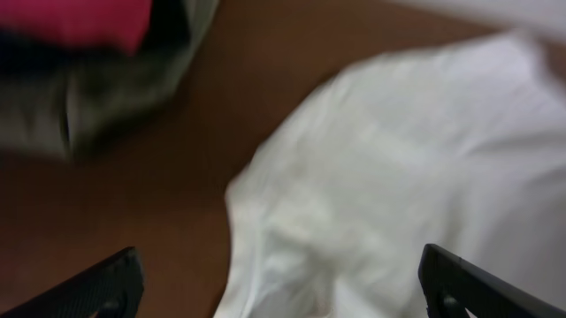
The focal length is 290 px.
If an object sitting exactly at the photo's centre swapped places with the white cloth at (x=411, y=160), which way would that object move, right or left? right
Would a gripper entering from the left border of the photo reach the black garment at (x=32, y=57) sooner than one entering from the right border? yes
Is the part of the white cloth at (x=411, y=160) lost if only the left half of the frame is kept? yes
